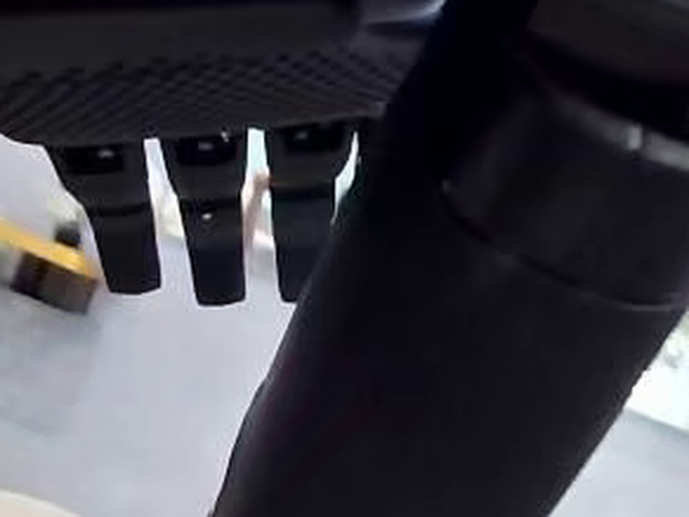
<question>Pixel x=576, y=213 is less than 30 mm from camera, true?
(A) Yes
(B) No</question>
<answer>(B) No</answer>
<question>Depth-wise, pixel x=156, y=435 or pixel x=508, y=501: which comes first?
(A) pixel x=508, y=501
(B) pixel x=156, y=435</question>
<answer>(A) pixel x=508, y=501</answer>
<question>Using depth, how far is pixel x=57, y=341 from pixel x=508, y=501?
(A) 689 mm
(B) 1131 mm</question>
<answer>(A) 689 mm</answer>
